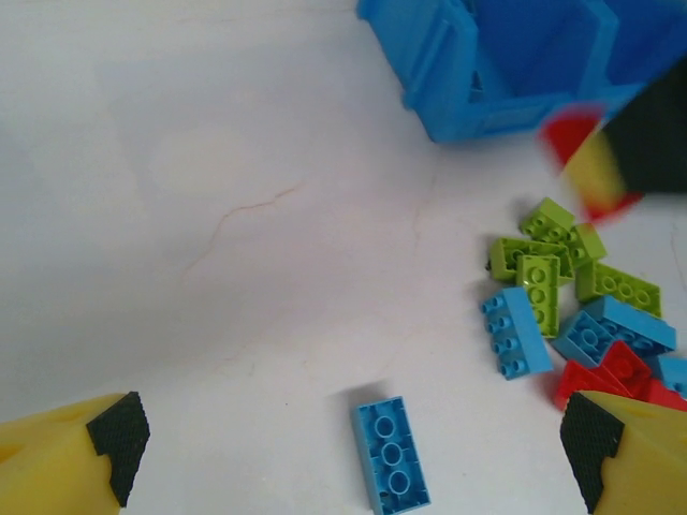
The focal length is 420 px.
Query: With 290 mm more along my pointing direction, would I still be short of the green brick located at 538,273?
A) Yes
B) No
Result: B)
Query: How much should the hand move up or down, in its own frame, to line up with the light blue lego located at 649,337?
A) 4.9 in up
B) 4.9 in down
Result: B)
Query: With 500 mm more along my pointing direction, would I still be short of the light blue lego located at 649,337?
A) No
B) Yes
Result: A)
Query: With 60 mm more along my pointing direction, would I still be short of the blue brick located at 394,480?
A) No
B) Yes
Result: B)
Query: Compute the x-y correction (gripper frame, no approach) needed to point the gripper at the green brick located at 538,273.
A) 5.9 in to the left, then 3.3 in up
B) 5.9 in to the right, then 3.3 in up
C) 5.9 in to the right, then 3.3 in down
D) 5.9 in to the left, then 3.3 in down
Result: C)
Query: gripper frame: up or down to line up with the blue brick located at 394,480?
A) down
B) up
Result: A)
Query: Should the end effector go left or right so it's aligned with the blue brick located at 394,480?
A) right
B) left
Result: A)
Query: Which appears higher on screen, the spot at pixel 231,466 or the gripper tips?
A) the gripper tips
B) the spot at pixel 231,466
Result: A)
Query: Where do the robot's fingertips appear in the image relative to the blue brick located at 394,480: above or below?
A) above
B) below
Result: A)
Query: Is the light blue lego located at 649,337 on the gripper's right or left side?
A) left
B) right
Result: B)
